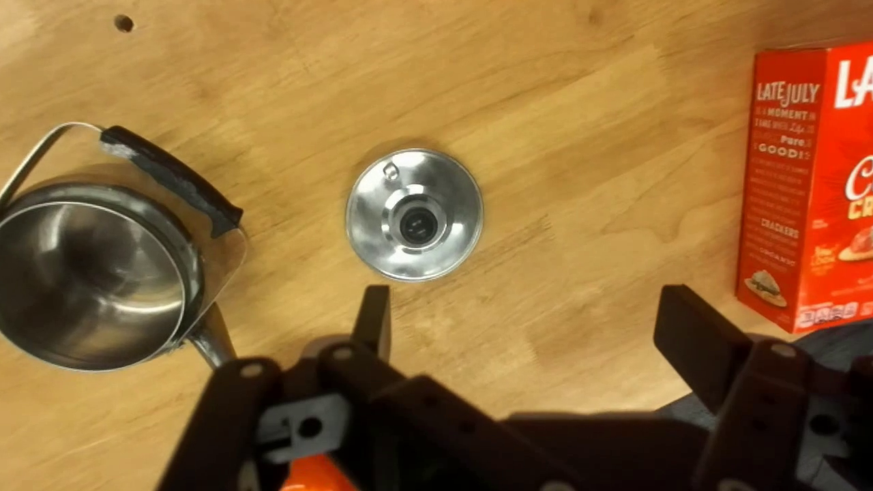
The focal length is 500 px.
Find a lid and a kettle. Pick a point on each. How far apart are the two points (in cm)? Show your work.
Lid: at (414, 217), depth ≈ 35.1 cm
Kettle: at (95, 293), depth ≈ 32.5 cm
Gap across the image ≈ 21.2 cm
Depth gap = 35.1 - 32.5 = 2.6 cm
Distance = √(gap across the image² + depth gap²) = √(21.2² + 2.6²) = 21.4 cm
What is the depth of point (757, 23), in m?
0.35
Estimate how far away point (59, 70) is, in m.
0.29
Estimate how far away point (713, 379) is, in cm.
13.1
